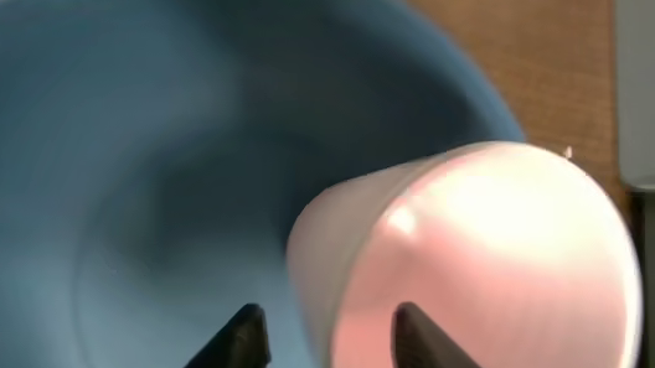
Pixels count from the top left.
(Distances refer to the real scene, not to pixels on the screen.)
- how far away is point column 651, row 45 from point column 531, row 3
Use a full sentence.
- From point column 531, row 3 to point column 651, row 45 it is 7.1 centimeters.
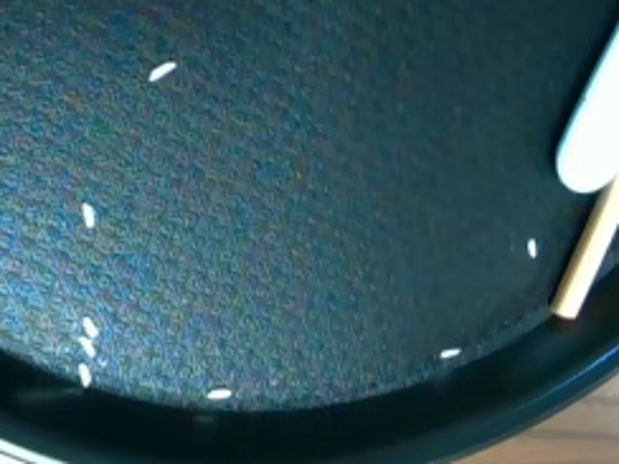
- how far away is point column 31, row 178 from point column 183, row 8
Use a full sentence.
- From point column 183, row 8 to point column 31, row 178 it is 5.3 centimeters.
